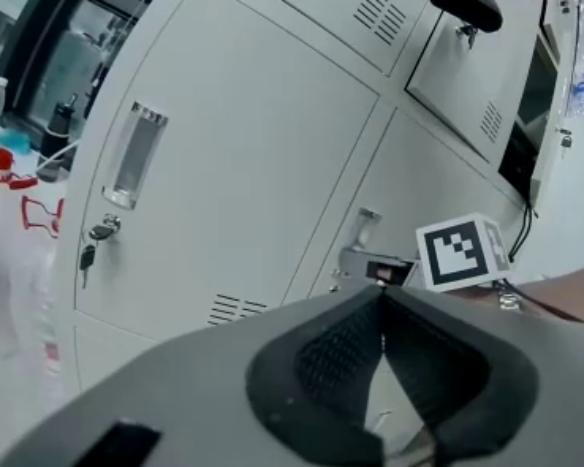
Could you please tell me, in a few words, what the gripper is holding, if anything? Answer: Nothing clearly visible
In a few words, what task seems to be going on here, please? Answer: Possibly opening or closing a locker
distance from camera to point x=301, y=246? Round it. Answer: 32 centimetres
How much distance separates the camera from point x=197, y=173? Round it. Answer: 26 centimetres
For this image, determine the depth of the lockers near x=227, y=165. Round it. Answer: 26 centimetres
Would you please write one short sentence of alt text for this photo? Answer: A dark gripper in front of light grey metal lockers with keys in their locks, seen at a tilted angle.
